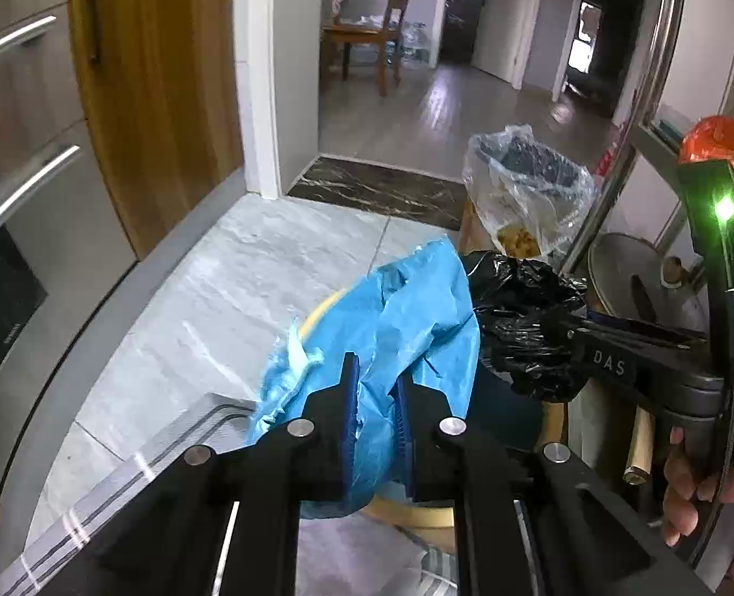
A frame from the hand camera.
range to pixel <326, 99>: 1585 millimetres
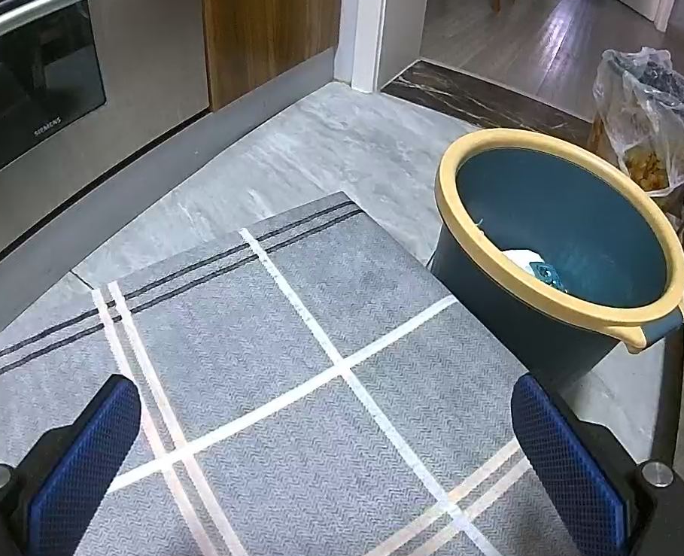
range to pixel <43, 341>: 289 millimetres
